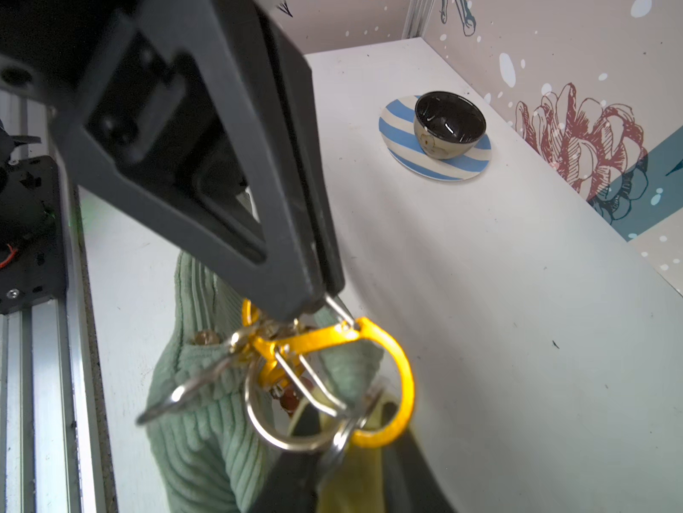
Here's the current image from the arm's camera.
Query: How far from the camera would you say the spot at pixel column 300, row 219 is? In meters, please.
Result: I'd say 0.068 m.
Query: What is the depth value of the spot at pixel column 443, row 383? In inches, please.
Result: 12.2 in, roughly.
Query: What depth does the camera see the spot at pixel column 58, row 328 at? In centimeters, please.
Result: 29.4 cm from the camera.
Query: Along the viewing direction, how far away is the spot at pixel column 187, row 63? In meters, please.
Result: The camera is 0.063 m from the spot at pixel column 187, row 63.
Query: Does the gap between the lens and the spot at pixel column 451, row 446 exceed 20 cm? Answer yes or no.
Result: yes
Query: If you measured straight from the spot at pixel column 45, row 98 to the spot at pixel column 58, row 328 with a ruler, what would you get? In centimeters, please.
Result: Just about 32.7 cm.
